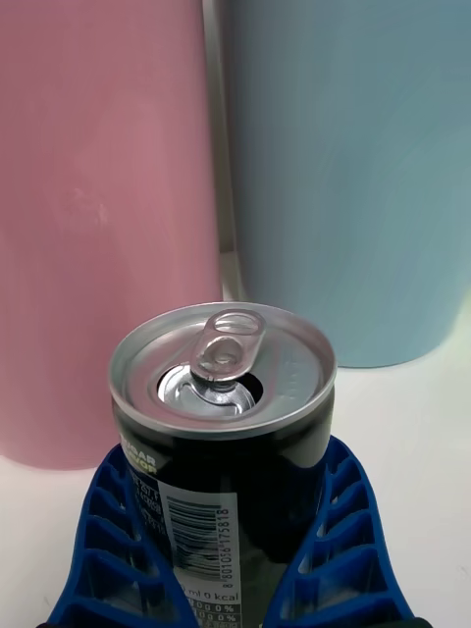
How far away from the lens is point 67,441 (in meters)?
0.172

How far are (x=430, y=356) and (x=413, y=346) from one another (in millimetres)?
20

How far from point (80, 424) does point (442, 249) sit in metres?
0.181

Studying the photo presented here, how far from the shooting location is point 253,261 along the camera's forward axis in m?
0.217

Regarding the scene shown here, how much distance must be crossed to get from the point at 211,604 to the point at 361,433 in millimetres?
116

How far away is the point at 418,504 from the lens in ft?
0.531

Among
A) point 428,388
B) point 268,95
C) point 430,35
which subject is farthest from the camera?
point 428,388

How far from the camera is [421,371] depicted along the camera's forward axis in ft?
0.731

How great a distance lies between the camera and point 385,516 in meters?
0.159

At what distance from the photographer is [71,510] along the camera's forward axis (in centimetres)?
17.2

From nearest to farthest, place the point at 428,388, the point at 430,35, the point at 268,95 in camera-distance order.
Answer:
the point at 430,35, the point at 268,95, the point at 428,388

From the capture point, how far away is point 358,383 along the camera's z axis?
8.62 inches

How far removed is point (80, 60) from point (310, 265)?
128 millimetres

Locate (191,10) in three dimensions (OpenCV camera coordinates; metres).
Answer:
(-0.013, -0.097, 0.121)

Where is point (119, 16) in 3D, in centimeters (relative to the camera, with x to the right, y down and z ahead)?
(-2.9, -7.7, 9.8)

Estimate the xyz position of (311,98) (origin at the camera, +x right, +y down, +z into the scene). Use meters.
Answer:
(0.029, -0.082, 0.144)

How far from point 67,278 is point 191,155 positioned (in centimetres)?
6.2

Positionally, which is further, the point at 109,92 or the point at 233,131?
the point at 233,131

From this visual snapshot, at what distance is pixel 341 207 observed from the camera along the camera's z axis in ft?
0.544

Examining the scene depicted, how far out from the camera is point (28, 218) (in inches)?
4.33

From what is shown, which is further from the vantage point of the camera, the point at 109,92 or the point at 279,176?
the point at 279,176

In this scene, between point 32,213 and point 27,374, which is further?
point 27,374

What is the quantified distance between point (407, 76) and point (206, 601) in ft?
0.574
